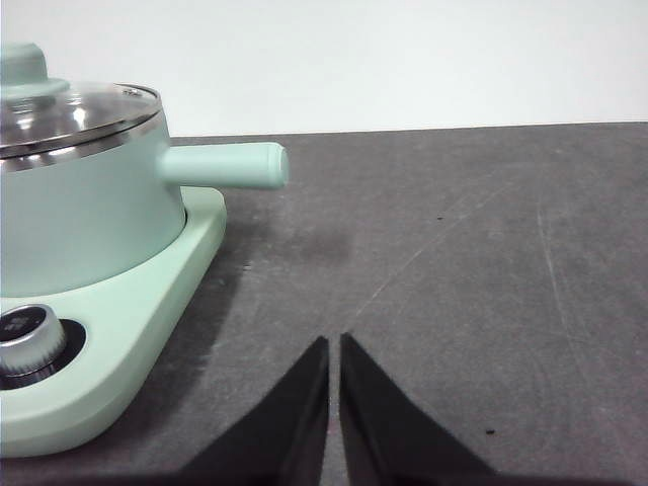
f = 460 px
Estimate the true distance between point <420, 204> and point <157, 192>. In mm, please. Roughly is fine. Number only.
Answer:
276
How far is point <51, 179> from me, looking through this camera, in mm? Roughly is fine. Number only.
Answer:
252
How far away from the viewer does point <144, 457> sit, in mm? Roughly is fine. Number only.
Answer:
241
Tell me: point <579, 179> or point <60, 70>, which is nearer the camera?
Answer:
point <579, 179>
